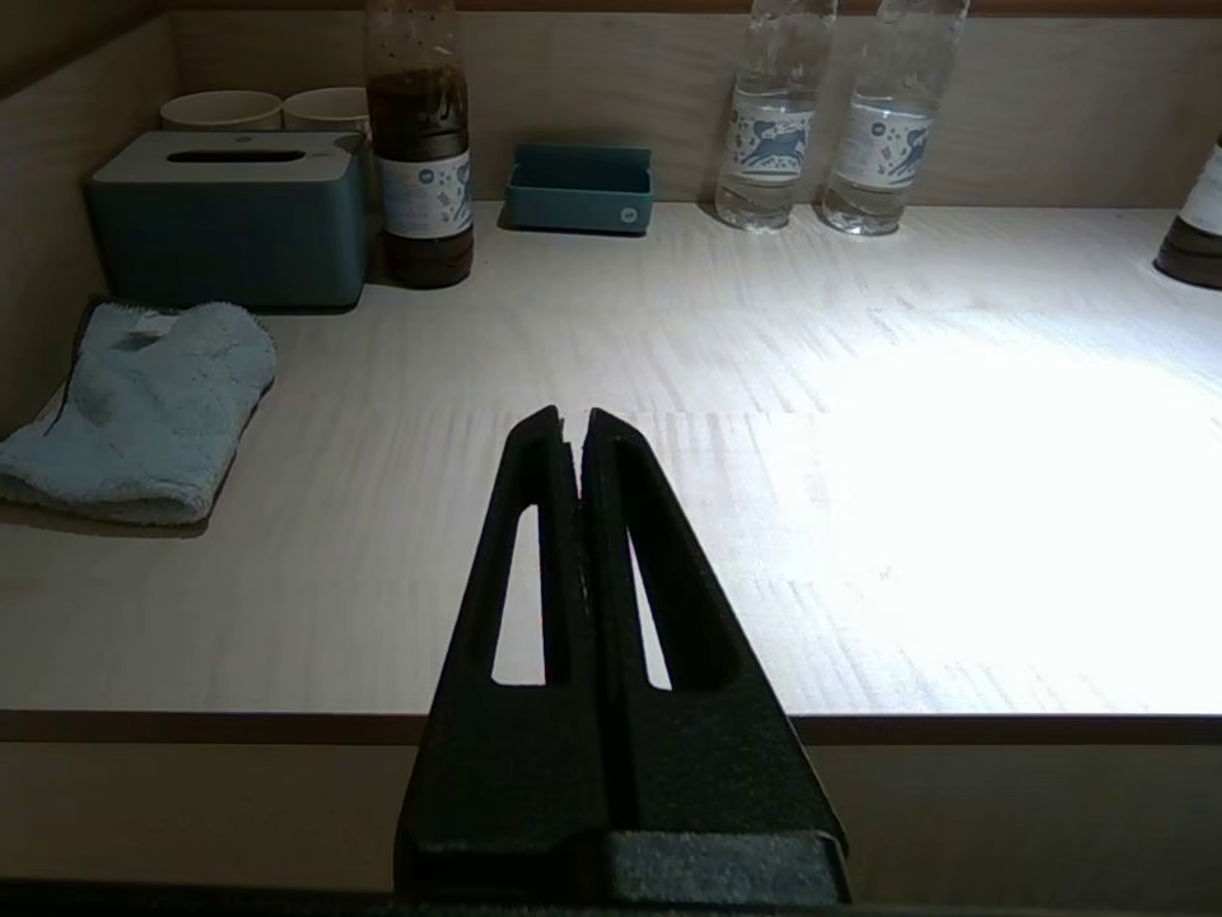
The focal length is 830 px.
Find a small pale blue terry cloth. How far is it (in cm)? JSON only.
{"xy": [120, 460], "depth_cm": 39.3}
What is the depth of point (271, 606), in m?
0.349
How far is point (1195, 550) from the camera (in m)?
0.386
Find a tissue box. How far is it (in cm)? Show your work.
Position in the image: (227, 212)
Endpoints: (93, 220), (364, 222)
Apparent size = √((364 − 93)² + (222 − 220)²) = 271 px
Actual size ≈ 16.7 cm
Distance = focal length × actual size ÷ apparent size = 830 × 16.7 ÷ 271 = 51.1 cm
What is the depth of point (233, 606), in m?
0.348
